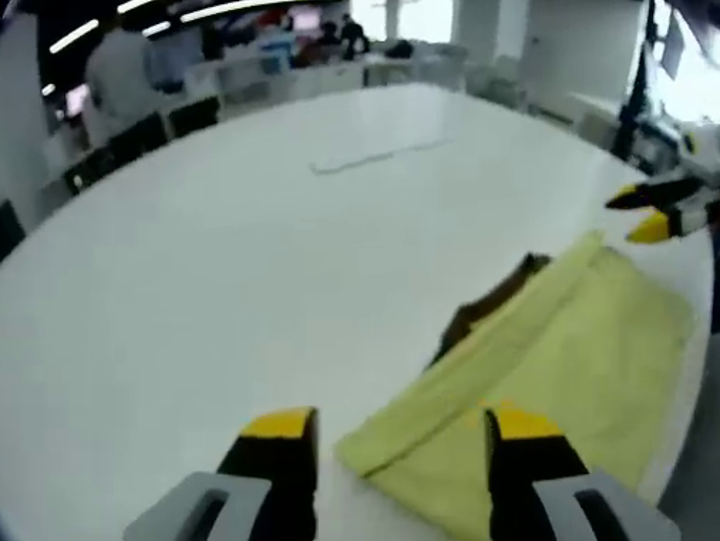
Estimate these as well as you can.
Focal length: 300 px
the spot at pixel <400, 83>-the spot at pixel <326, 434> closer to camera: The spot at pixel <326, 434>.
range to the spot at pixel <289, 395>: 206 millimetres.
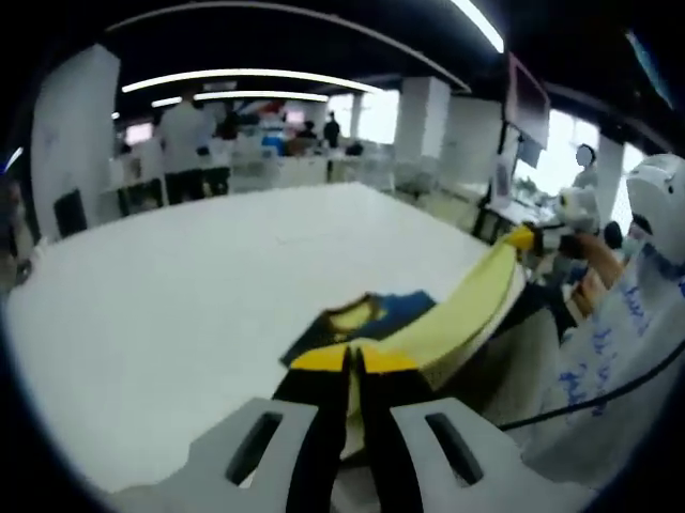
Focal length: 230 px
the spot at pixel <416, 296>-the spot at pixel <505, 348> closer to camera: The spot at pixel <505, 348>.
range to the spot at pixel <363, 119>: 5051 millimetres.
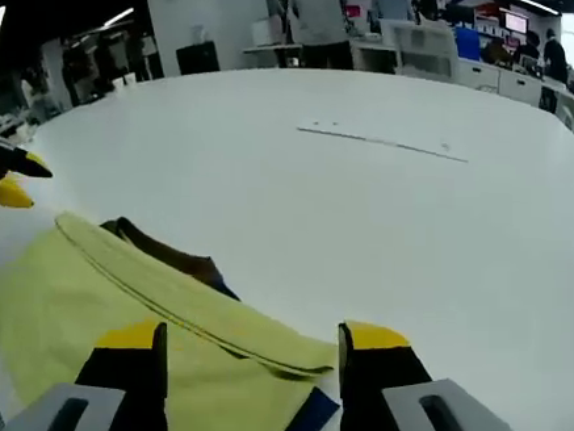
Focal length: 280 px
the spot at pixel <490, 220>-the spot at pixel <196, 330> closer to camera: The spot at pixel <196, 330>.
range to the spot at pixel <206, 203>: 318 millimetres.
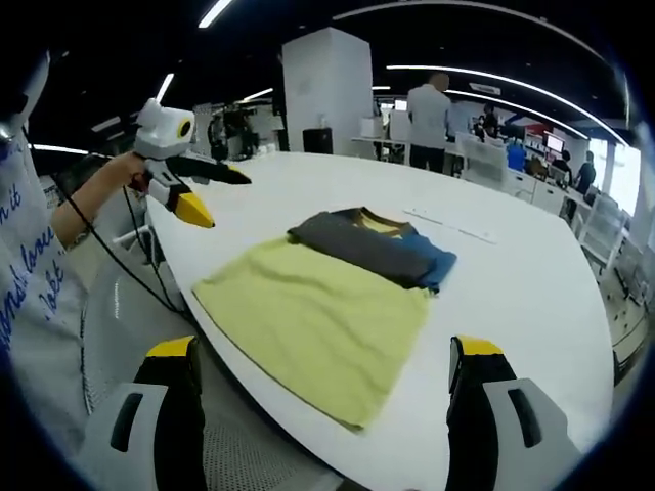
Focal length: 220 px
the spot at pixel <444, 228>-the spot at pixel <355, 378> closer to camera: The spot at pixel <355, 378>.
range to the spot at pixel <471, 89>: 3594 millimetres.
